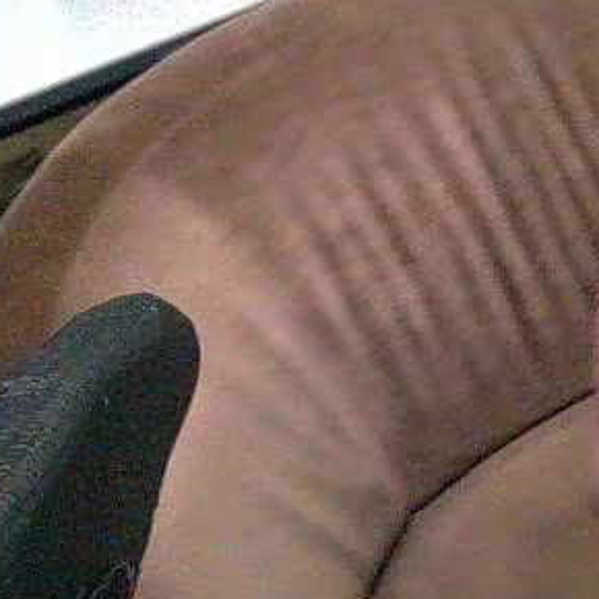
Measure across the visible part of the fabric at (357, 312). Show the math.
Actual span: about 40.7 cm
Edge pixels: (70, 135), (536, 422)
Span in the image = sqrt((536 - 70)^2 + (422 - 135)^2) = 547 px
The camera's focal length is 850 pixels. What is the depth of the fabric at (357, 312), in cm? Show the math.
Distance = focal length * actual span / span in the image = 850 * 40.7 / 547 = 63.2 cm
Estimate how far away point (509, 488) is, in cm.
63.4
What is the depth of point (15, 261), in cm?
49.4
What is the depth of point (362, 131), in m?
0.594
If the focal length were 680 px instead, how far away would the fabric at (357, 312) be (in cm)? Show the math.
Distance = focal length * actual span / span in the image = 680 * 40.7 / 547 = 50.6 cm
